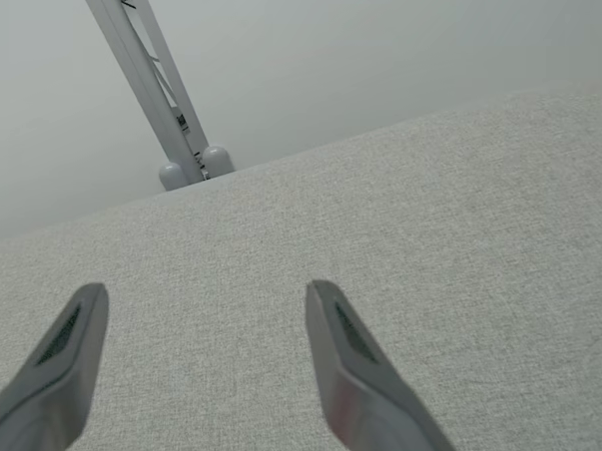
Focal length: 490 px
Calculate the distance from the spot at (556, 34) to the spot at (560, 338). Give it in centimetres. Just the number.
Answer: 51.8
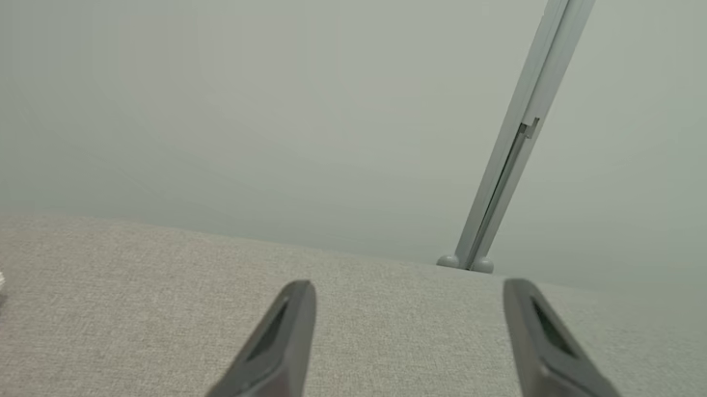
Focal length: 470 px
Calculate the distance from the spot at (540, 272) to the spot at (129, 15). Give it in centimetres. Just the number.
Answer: 73.2
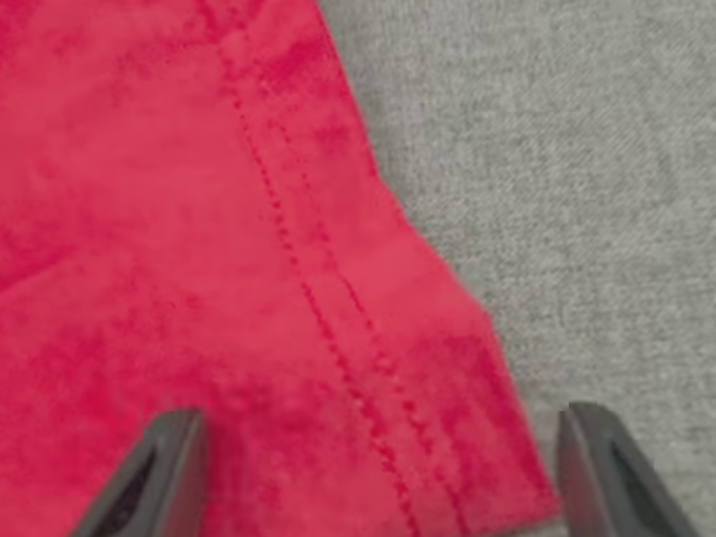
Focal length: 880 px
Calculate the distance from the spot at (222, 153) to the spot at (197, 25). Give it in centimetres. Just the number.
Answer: 2.6
